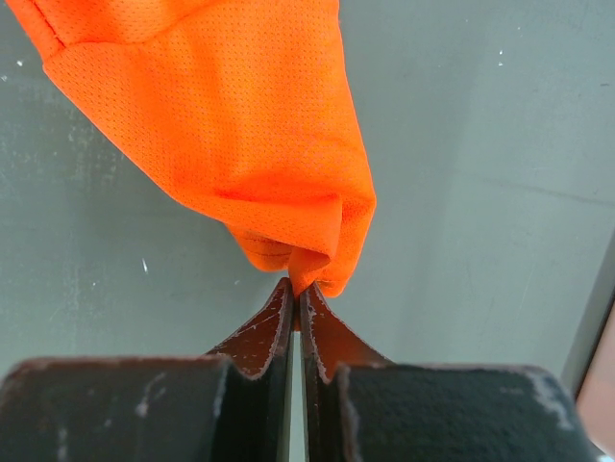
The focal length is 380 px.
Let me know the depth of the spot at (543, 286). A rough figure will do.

Roughly 10 inches from the viewpoint.

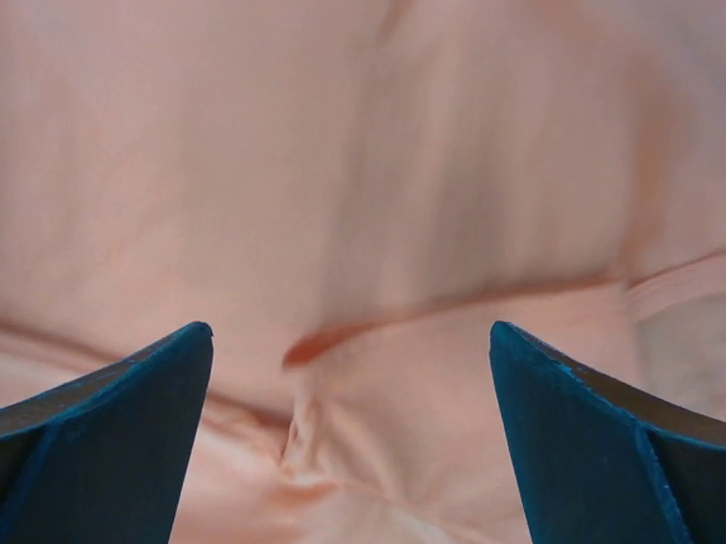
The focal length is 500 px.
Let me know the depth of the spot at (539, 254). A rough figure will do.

Roughly 8 inches from the viewpoint.

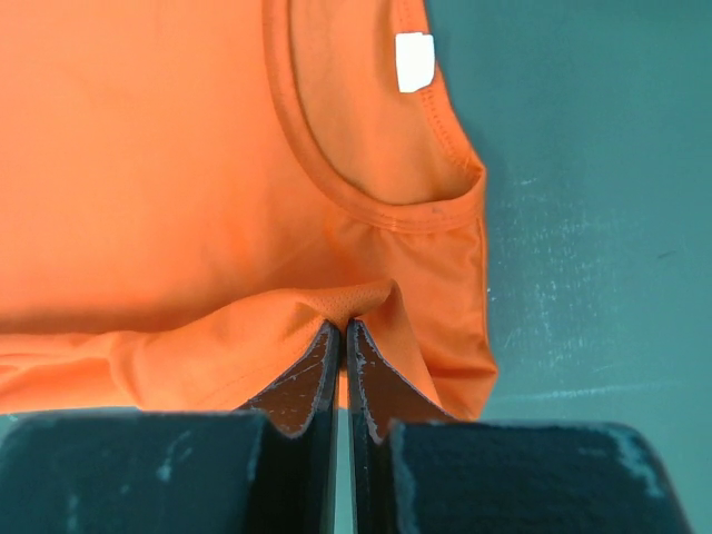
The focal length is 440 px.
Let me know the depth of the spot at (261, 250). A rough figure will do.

Roughly 9 inches from the viewpoint.

